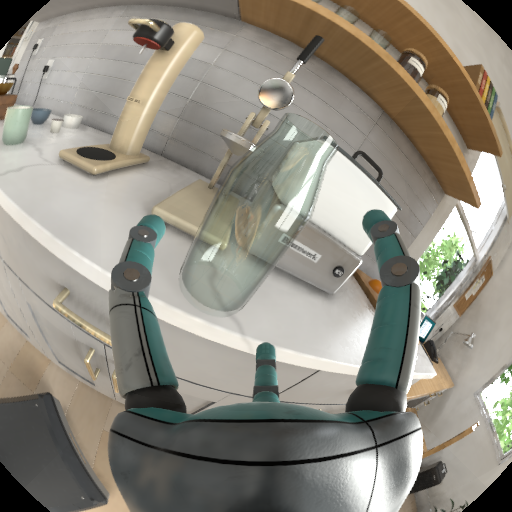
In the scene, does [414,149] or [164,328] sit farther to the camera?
[414,149]

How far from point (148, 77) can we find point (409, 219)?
3.625 ft

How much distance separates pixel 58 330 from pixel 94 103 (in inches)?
33.87

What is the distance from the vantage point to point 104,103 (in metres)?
0.46

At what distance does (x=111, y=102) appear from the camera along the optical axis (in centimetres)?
46.4

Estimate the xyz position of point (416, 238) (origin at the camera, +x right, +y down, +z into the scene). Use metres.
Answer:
(0.831, -0.091, 0.786)

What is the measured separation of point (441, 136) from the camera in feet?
1.18

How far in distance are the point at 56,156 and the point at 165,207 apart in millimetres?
337

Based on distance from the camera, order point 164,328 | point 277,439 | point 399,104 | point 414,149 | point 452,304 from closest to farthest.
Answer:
point 277,439, point 164,328, point 399,104, point 414,149, point 452,304

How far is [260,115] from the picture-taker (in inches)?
16.01

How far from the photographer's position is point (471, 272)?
3.164ft

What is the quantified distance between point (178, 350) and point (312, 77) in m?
0.85

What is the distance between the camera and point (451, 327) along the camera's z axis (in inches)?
50.06

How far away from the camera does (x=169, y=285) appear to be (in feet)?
0.68

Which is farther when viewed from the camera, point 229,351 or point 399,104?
point 399,104

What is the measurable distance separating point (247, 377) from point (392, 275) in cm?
33.0

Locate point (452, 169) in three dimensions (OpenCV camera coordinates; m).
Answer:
(0.771, -0.339, 0.444)

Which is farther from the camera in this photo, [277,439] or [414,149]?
[414,149]

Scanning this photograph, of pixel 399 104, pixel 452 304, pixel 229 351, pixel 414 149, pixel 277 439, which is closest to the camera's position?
pixel 277 439

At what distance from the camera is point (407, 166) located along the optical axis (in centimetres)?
60.7

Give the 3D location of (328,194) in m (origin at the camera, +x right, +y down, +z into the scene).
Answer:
(0.123, -0.104, 0.310)

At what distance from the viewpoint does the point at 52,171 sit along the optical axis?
20.3 centimetres
